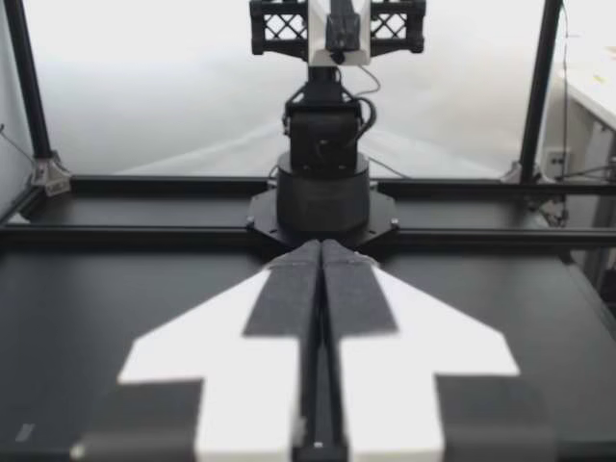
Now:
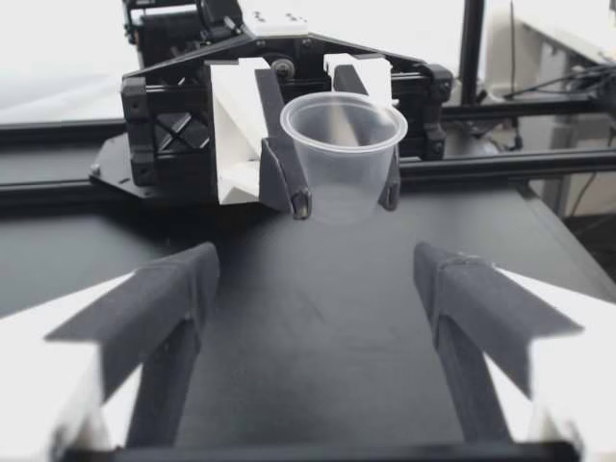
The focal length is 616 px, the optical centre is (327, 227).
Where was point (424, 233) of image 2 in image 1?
[489, 286]
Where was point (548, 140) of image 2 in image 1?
[592, 205]
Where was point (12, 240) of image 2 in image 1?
[196, 269]
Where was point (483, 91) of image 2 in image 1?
[538, 173]
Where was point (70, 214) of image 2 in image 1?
[232, 252]
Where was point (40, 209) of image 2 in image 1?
[209, 246]
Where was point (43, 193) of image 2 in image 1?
[213, 236]
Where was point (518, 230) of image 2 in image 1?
[558, 289]
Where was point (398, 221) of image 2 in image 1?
[470, 276]
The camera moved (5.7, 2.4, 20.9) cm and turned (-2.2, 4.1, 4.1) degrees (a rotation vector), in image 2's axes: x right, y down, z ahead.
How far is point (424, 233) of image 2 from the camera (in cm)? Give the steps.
In image 1: (489, 286)
Lens distortion: small
Corrected for the turn = (489, 286) rotated by (2.2, -4.1, -4.1) degrees = (445, 252)
Parallax in x = 445 − 424 = 21 px
Pixels from centre = 445 − 327 = 118 px
Depth = (focal length × move right − pixels from centre × move ahead) / parallax = (616 × 5.7 − 118 × 20.9) / 21 = (3511.2 − 2466.2) / 21 = 1045 / 21 = 49.8 cm
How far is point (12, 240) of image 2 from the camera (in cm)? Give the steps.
In image 1: (196, 269)
Lens distortion: small
Corrected for the turn = (196, 269) rotated by (2.2, -4.1, -4.1) degrees = (152, 257)
Parallax in x = 152 − 12 = 140 px
Pixels from centre = 152 − 327 = -175 px
Depth = (focal length × move right − pixels from centre × move ahead) / parallax = (616 × 5.7 − (-175) × 20.9) / 140 = (3511.2 − (-3657.5)) / 140 = 7168.7 / 140 = 51.2 cm
